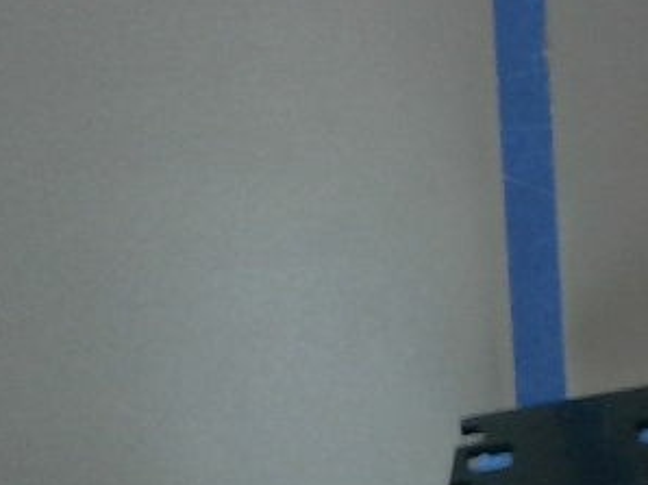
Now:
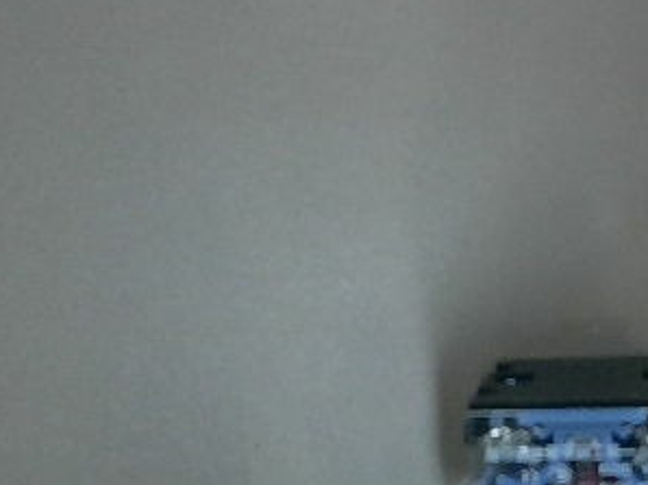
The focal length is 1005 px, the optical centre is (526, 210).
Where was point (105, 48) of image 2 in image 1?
[1, 116]
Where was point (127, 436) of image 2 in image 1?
[22, 440]
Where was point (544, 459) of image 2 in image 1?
moved
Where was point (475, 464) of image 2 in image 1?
moved
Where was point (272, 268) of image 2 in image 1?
[139, 299]
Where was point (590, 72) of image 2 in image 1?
[394, 138]
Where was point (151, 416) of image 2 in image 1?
[42, 423]
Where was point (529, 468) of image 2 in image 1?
moved
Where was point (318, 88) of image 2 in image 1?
[174, 149]
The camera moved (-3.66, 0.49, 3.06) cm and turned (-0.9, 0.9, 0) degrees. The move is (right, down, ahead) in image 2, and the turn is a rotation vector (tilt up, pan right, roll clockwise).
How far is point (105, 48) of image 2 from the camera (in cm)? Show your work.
Match in image 1: (1, 116)
Lens distortion: small
Corrected for the turn = (1, 116) rotated by (0.9, -0.9, 0) degrees = (-20, 99)
Shift in x = -20 − 105 = -125 px
Pixels from centre = -20 − 526 = -546 px
Depth = (focal length × move right − pixels from centre × move ahead) / shift = (1005 × (-3.66) − (-546) × 3.06) / (-125) = (-3678.3 − (-1670.76)) / (-125) = -2007.54 / (-125) = 16.1 cm
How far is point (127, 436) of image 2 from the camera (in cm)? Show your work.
Match in image 1: (22, 440)
Lens distortion: small
Corrected for the turn = (22, 440) rotated by (0.9, -0.9, 0) degrees = (4, 425)
Shift in x = 4 − 127 = -123 px
Pixels from centre = 4 − 526 = -522 px
Depth = (focal length × move right − pixels from centre × move ahead) / shift = (1005 × (-3.66) − (-522) × 3.06) / (-123) = (-3678.3 − (-1597.32)) / (-123) = -2080.98 / (-123) = 16.9 cm
